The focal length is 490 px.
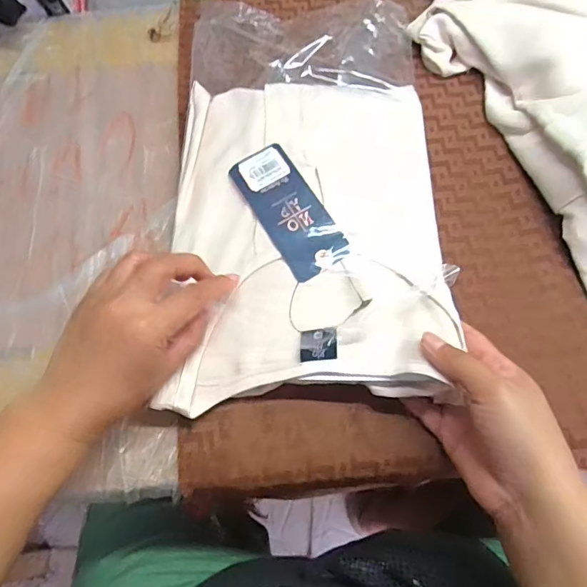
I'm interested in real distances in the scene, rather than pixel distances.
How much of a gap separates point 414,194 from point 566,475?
22.5cm

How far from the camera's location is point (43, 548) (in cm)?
89.1

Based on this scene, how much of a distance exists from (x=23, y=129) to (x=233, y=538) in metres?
0.448

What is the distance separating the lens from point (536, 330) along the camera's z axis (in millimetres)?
374

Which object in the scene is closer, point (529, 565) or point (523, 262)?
point (529, 565)

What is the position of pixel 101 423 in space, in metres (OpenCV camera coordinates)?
(-0.117, 0.079, 0.296)

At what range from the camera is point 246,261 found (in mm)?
367

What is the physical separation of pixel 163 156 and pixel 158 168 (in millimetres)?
14

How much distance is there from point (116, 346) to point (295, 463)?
0.472 feet

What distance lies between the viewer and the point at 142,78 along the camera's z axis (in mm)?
490

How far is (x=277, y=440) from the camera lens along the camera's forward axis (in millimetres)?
339

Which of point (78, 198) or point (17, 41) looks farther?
point (17, 41)

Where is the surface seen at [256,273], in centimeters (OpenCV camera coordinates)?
(-2.8, -1.5, 36.4)

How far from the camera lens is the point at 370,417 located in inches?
13.62

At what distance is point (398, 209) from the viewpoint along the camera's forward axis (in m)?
0.379

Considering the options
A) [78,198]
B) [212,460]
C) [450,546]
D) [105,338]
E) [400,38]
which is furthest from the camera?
[400,38]

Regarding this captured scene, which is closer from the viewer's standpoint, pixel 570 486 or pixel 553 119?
pixel 570 486

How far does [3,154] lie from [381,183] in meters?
0.351

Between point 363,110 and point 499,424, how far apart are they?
0.918ft

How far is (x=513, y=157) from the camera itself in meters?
0.443

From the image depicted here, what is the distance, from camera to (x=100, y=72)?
1.624 feet

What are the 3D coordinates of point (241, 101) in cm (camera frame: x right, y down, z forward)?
(-4.6, -16.9, 42.7)

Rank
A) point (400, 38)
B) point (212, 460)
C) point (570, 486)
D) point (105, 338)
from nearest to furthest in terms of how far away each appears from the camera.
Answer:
point (570, 486) < point (105, 338) < point (212, 460) < point (400, 38)
